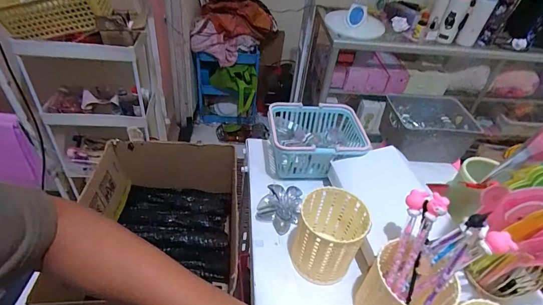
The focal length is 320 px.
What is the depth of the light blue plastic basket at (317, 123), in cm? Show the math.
Endpoints: (269, 140), (369, 140)
Real size ~ 17.8 cm
Size in the image = 369 - 269 = 100 px
Depth = focal length * real size / size in the image = 320 * 17.8 / 100 = 57.0 cm
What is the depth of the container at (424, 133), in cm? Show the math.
Endpoints: (379, 126), (482, 131)
Real size ~ 18.5 cm
Size in the image = sqrt((482 - 379)**2 + (131 - 126)**2) = 103 px
Depth = focal length * real size / size in the image = 320 * 18.5 / 103 = 57.5 cm
